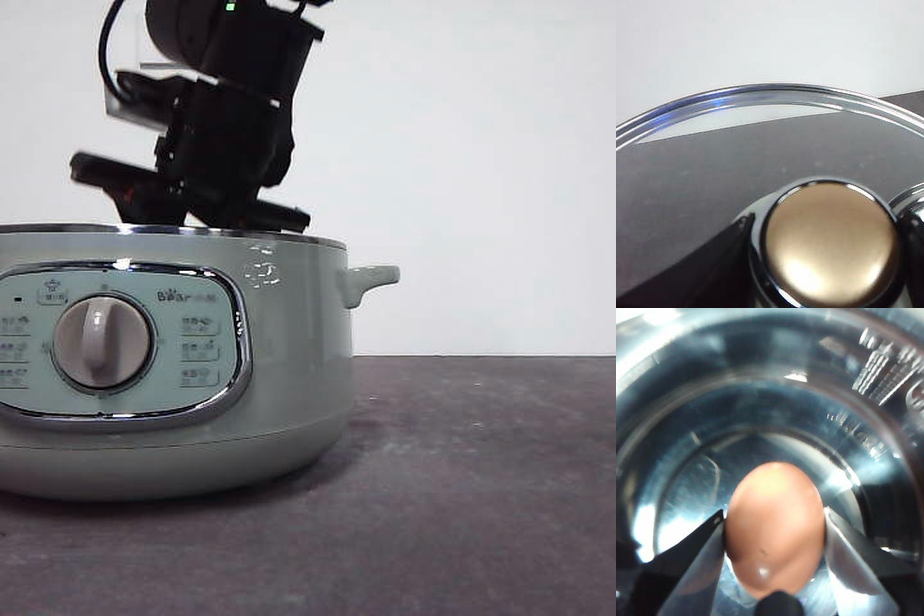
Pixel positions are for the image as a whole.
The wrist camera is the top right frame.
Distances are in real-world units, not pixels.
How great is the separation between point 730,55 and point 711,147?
0.620ft

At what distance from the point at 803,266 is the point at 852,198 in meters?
0.024

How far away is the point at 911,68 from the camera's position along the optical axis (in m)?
0.863

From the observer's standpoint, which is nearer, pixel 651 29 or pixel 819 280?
pixel 819 280

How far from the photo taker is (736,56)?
825mm

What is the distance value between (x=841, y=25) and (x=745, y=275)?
76.0cm

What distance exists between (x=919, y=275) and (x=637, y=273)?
1.920 feet

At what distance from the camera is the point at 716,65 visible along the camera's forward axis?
0.832 meters

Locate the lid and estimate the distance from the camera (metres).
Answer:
[802, 160], 0.774 metres

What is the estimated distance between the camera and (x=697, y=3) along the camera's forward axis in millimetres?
760

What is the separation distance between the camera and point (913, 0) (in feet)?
2.548

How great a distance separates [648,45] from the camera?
801mm

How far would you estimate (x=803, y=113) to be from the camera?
2.985 ft

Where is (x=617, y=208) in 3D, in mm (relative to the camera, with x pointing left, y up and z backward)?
(256, -91, -747)

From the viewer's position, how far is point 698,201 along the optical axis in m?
0.724

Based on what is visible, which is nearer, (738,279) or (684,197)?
(738,279)

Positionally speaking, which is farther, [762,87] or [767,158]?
[767,158]

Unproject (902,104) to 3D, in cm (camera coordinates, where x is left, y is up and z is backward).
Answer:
(-29.4, 11.1, -88.1)
